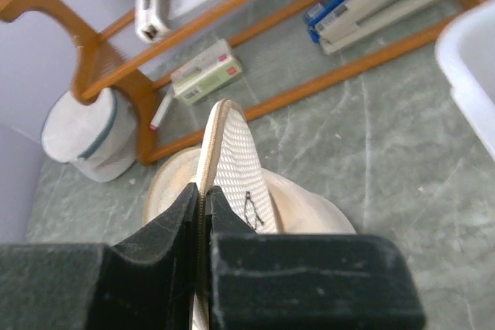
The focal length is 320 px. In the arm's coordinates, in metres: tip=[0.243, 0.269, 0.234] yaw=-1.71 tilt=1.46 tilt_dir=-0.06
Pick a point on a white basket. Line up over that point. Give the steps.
White basket: pixel (476, 49)
Where the gripper would land: (344, 276)
Offset right in the image ≈ 0.157 m
Offset up in the image ≈ 0.140 m
Image right, in the arm's axes = (cos(yaw), sin(yaw)) = (cos(-1.71), sin(-1.71)) = (-0.139, -0.990)
Image up, in the arm's axes = (-sin(yaw), cos(yaw)) = (0.990, -0.139)
Move = offset right × image right + offset up × image up = 0.157 × (-0.139, -0.990) + 0.140 × (0.990, -0.139) = (0.117, -0.175) m
New position = tip + move = (0.243, 0.269) + (0.117, -0.175) = (0.360, 0.094) m
Distance to move = √(0.117² + (-0.175)²) = 0.211 m
Lined up already (within 0.02 m)? 0.211 ≥ 0.02, so no
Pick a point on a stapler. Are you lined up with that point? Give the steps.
Stapler: pixel (153, 29)
Where the gripper would land: (344, 276)
Offset right in the image ≈ -0.127 m
Offset up in the image ≈ 0.282 m
Image right, in the arm's axes = (cos(yaw), sin(yaw)) = (cos(-1.71), sin(-1.71)) = (-0.139, -0.990)
Image up, in the arm's axes = (-sin(yaw), cos(yaw)) = (0.990, -0.139)
Move = offset right × image right + offset up × image up = -0.127 × (-0.139, -0.990) + 0.282 × (0.990, -0.139) = (0.297, 0.087) m
New position = tip + move = (0.243, 0.269) + (0.297, 0.087) = (0.540, 0.356) m
Distance to move = √(0.297² + 0.087²) = 0.309 m
Lined up (within 0.02 m)? 0.309 ≥ 0.02, so no
